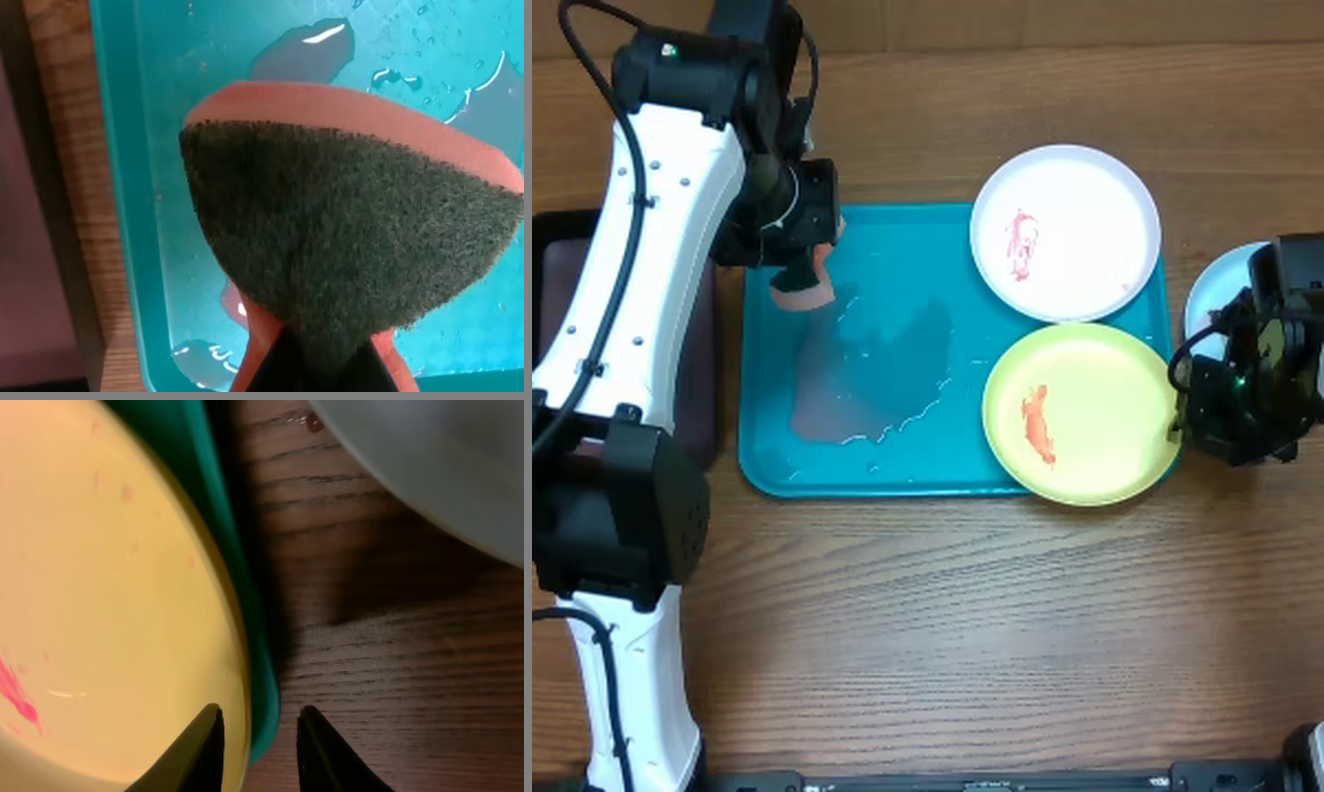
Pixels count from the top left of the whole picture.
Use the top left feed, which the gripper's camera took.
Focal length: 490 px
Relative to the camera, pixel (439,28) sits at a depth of 9 inches.
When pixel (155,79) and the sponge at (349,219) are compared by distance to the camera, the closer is the sponge at (349,219).
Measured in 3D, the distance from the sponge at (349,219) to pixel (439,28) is 7 inches.
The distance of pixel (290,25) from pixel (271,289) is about 7 inches.
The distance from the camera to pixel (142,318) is 10 inches.
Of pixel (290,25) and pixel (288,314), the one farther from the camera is pixel (290,25).
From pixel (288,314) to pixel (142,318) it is 8 inches.
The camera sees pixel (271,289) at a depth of 3 inches.
